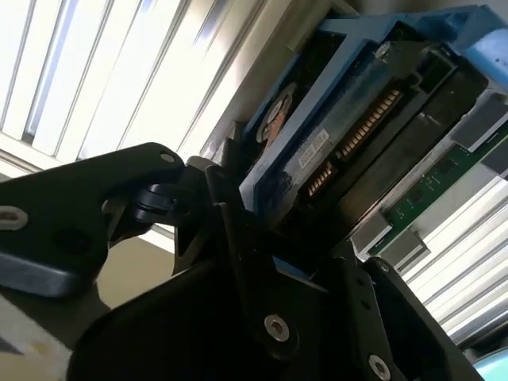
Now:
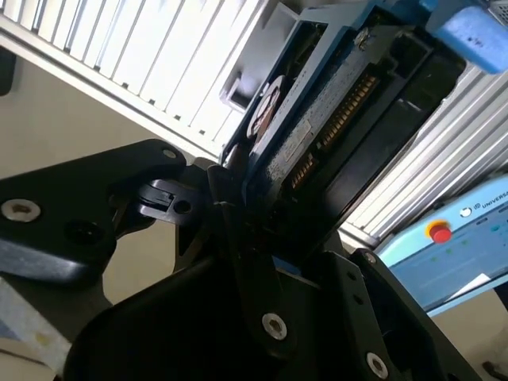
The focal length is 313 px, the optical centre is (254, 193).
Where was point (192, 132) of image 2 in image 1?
hidden
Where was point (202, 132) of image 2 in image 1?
hidden
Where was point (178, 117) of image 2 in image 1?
hidden
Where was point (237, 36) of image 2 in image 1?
[226, 53]
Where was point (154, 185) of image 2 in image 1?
moved
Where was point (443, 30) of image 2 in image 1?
moved
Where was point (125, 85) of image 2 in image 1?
[29, 139]
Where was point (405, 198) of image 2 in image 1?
[492, 301]
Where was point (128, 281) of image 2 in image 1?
hidden
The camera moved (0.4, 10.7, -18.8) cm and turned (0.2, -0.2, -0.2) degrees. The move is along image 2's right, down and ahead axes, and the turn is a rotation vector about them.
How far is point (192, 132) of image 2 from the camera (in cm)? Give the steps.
Same point in image 1: hidden, so can't triangulate
Estimated depth ≈ 45.9 cm
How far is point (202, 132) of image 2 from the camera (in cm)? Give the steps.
Same point in image 1: hidden, so can't triangulate
Estimated depth ≈ 46.2 cm
